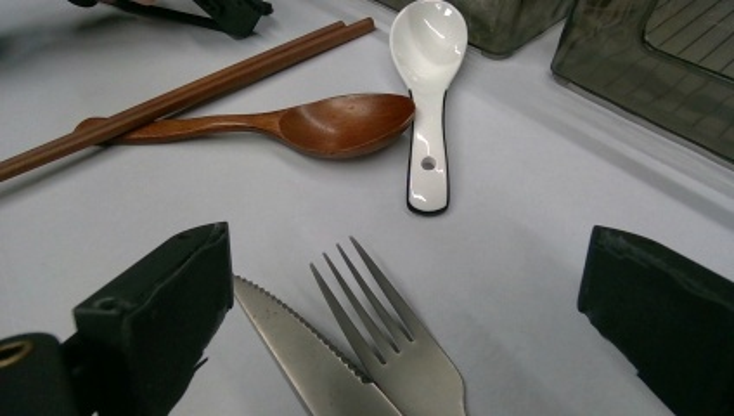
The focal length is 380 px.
Taking the steel fork near (390, 338) as the reference, how far behind it is the white ceramic spoon near (428, 85) in depth? -> 0.06 meters
Less than 0.07 meters between the lens and point (433, 316)? (Y/N) -> N
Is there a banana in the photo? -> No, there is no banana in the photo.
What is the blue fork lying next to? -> The fork is silver rather than blue, and it is lying next to a knife.
ok so point (357, 397) and the wooden spoon near (338, 125), which one is further away from the camera in this shot -> the wooden spoon near (338, 125)
Looking at this photo, what's the depth of the serrated knife near (289, 342)? -> 0.13 meters
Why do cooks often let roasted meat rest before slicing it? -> Resting helps the meat hold on to its juices when it is cut.
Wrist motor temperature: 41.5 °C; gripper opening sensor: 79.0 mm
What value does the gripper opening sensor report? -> The gripper opening sensor reports 79.0 mm.
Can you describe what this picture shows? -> A robot's dark gripper fingers are over a pale surface with wooden chopsticks, a wooden spoon, a white spoon, a metal fork and a knife, with dark see-through containers behind.
